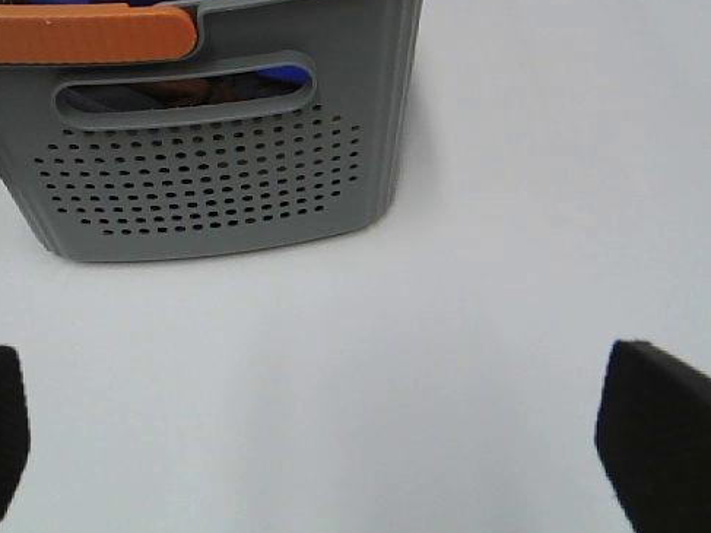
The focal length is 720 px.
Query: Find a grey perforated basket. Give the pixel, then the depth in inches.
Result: (213, 167), 14.6 inches
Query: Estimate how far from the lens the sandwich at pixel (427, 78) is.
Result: I can't answer that: there isn't a sandwich in the photo.
